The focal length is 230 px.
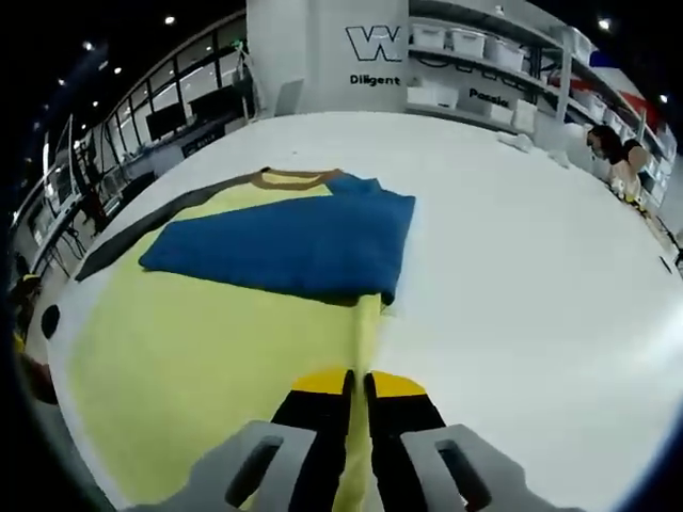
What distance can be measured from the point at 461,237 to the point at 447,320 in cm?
9.8

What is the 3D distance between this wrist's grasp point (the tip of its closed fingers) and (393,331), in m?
0.023

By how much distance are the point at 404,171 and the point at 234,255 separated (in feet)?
0.846

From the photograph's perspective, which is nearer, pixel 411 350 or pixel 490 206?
pixel 411 350

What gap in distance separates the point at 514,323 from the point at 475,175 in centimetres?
27.4

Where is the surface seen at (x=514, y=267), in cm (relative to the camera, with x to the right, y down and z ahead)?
(15.1, 0.0, 17.3)

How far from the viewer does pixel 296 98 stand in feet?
4.983

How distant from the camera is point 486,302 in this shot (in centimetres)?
14.9

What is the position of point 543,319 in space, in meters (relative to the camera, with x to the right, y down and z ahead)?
(0.156, 0.043, 0.133)

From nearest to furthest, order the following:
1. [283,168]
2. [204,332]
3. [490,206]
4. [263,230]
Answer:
1. [204,332]
2. [263,230]
3. [490,206]
4. [283,168]

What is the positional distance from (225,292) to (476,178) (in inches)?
14.49

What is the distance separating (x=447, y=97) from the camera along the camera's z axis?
1.484 m

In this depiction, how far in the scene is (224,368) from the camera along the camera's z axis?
117mm

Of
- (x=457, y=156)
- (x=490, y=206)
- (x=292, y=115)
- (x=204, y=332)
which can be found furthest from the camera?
(x=292, y=115)

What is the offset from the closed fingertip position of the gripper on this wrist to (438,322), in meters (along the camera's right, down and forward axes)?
(0.045, -0.018, 0.013)

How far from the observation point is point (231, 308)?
0.486 feet

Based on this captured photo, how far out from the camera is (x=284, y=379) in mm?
116

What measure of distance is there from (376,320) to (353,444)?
77 millimetres

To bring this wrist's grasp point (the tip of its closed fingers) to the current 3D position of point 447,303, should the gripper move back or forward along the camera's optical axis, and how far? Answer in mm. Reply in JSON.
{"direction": "forward", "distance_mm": 23}

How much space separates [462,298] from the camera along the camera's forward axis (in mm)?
153

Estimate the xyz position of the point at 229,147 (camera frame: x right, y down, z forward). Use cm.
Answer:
(-35.0, -33.8, 50.0)

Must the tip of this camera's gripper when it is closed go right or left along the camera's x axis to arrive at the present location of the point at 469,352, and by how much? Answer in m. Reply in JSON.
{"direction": "right", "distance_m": 0.063}

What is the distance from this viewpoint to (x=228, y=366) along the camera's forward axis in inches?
4.66

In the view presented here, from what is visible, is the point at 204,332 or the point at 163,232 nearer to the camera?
the point at 204,332

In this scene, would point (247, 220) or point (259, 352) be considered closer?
point (259, 352)

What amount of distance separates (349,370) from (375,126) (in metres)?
0.626

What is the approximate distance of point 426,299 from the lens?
15.4cm
